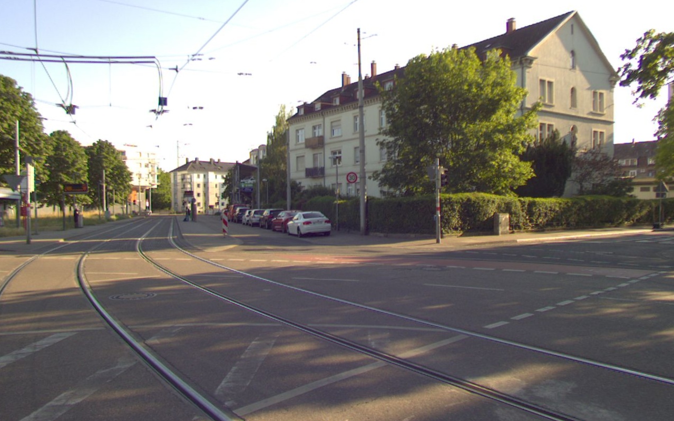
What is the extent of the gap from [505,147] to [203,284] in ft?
73.8

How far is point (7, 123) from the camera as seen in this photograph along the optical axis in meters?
43.9

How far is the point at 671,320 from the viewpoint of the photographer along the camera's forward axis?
271 inches

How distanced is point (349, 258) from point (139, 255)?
7.32 meters

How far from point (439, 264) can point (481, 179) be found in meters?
17.5

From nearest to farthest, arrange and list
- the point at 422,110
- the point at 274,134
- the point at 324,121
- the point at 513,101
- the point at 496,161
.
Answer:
the point at 496,161 < the point at 513,101 < the point at 422,110 < the point at 324,121 < the point at 274,134

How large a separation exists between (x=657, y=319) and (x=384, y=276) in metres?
5.42

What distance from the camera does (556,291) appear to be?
31.1 ft

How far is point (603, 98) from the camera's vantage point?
5033 cm

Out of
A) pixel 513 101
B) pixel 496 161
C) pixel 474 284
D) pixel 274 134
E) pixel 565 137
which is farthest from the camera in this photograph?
pixel 274 134

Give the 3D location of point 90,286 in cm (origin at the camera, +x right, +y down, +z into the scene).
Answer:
(-487, 146, 1017)

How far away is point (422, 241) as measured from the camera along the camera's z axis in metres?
23.9

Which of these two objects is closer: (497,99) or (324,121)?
(497,99)

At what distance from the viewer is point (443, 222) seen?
2445 cm

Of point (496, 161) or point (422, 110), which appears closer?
point (496, 161)

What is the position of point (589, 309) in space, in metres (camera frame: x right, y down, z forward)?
(3.62, 1.37, 7.72)

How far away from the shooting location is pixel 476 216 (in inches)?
1014

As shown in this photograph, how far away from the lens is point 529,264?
46.7 feet

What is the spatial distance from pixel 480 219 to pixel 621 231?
36.6 ft

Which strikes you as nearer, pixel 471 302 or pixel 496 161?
pixel 471 302

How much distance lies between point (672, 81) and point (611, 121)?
3636cm

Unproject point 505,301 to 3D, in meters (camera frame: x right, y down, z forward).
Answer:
(2.60, 1.37, 8.28)

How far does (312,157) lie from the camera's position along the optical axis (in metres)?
67.0
